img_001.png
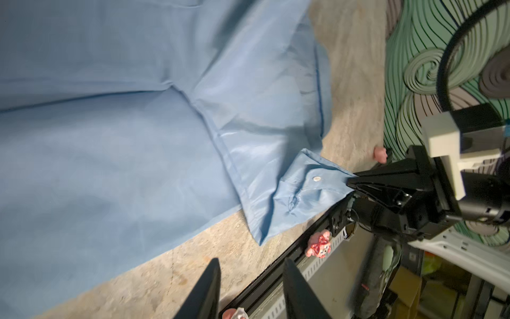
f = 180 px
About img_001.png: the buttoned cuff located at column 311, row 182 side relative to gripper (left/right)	right
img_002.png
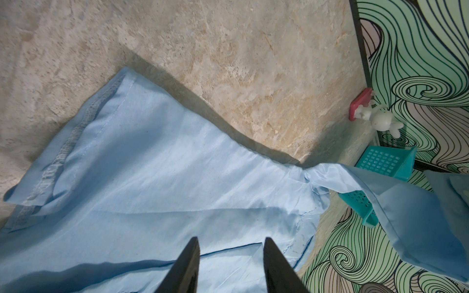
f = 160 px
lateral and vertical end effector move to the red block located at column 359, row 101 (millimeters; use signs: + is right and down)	[+299, -12]
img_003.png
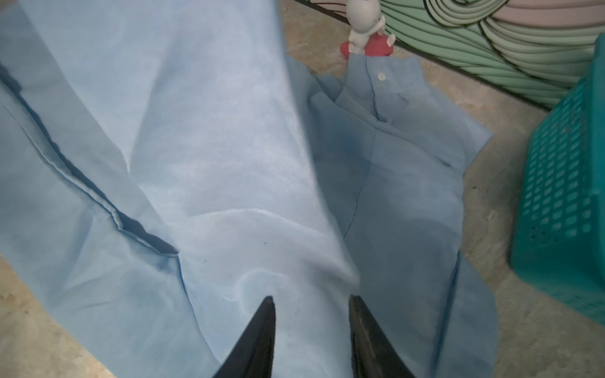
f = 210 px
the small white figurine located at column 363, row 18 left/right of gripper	right
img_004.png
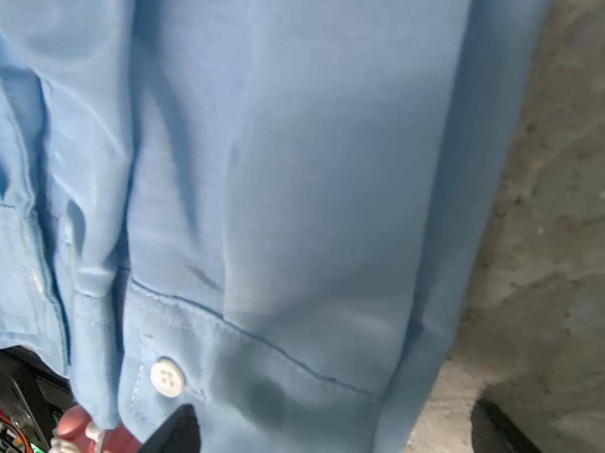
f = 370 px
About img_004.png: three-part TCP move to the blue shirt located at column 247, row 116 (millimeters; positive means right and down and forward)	[-15, -71, +11]
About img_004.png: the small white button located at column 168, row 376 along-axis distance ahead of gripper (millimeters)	20
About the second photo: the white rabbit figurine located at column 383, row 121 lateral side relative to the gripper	right
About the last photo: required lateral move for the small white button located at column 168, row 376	left
